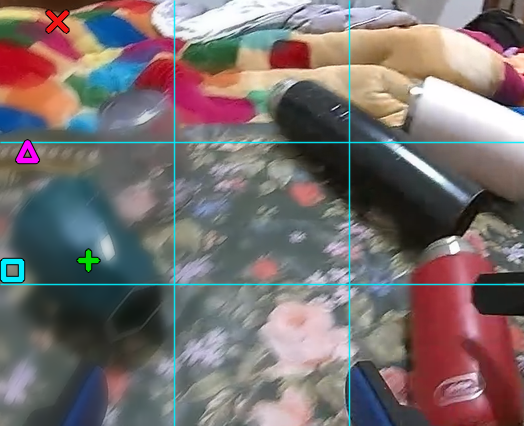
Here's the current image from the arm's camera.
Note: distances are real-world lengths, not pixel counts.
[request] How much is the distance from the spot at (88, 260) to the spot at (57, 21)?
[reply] ~0.834 m
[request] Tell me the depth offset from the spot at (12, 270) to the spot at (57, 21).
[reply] ~0.524 m
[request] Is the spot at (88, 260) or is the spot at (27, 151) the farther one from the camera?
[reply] The spot at (27, 151)
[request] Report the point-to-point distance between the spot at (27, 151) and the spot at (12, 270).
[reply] ~0.274 m
